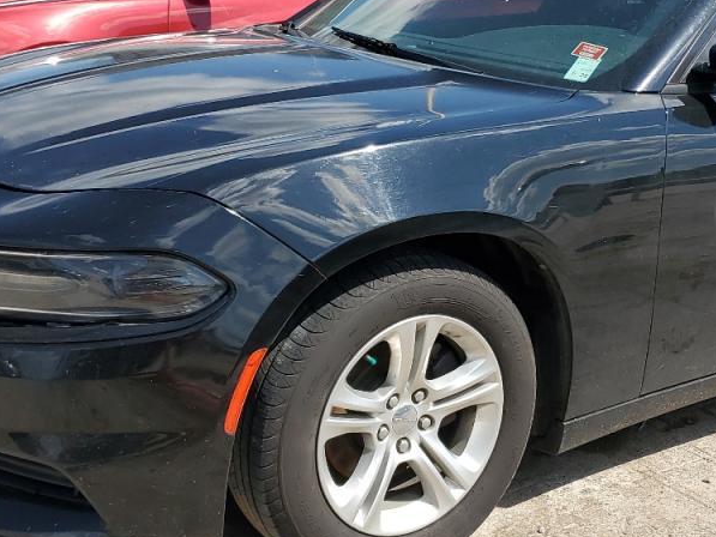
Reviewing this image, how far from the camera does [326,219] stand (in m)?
2.56

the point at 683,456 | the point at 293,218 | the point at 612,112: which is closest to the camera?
the point at 293,218

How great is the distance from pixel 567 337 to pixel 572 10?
0.99 metres

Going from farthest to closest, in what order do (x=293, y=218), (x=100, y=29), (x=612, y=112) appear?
(x=100, y=29) > (x=612, y=112) > (x=293, y=218)

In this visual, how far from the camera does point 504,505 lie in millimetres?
3316

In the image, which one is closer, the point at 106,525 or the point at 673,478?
the point at 106,525

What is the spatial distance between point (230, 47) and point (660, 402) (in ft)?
5.09

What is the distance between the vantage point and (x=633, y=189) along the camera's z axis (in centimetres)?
299

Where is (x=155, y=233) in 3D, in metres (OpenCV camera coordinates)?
(-0.39, -0.07, 2.48)

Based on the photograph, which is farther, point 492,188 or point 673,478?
point 673,478

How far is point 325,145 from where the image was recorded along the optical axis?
2678 mm

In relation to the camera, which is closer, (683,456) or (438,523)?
(438,523)

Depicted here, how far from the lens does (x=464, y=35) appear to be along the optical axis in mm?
3512

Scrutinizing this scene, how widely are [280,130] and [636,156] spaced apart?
871 millimetres

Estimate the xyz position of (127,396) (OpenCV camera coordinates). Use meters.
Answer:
(-0.44, 0.24, 2.47)

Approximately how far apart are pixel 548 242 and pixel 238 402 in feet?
2.69

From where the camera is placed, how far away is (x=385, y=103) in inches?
116

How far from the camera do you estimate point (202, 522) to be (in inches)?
102

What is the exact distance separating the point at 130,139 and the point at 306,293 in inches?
21.1

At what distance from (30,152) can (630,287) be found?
1410 mm

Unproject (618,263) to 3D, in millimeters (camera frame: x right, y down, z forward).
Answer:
(625, -13, 2995)

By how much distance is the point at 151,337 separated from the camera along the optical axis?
247cm

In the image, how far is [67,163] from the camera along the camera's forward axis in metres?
2.67
